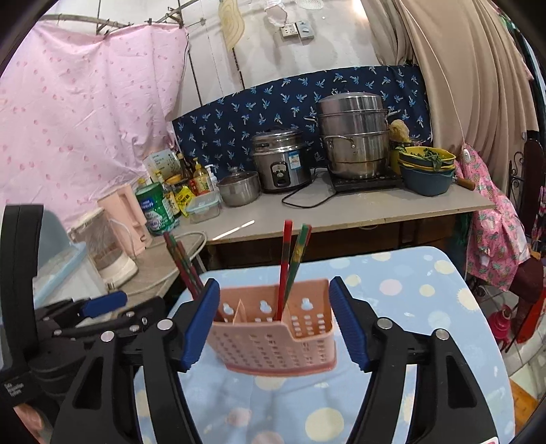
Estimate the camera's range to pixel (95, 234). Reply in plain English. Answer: 51.7 cm from the camera.
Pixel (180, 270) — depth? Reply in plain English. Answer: 26.8 cm, roughly.
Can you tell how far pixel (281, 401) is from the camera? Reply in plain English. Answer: 23.4 cm.
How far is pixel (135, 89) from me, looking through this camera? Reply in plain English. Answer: It's roughly 70.9 cm from the lens.
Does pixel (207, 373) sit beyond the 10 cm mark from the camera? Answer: yes
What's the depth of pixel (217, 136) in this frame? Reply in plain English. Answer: About 109.4 cm from the camera.
